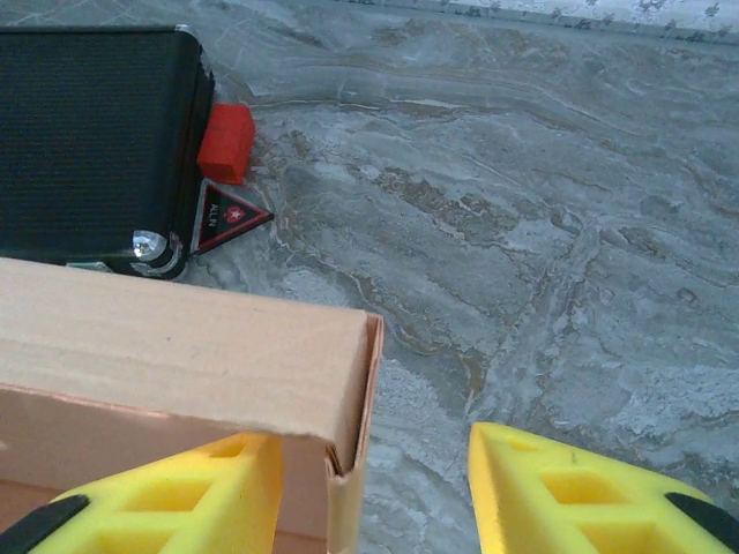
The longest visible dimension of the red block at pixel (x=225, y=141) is 67 mm.
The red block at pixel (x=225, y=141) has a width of 39 mm.
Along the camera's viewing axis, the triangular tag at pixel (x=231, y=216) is 360 mm out.
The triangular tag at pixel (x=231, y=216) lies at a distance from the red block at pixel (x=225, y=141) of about 61 mm.
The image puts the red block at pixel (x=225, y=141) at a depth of 360 mm.
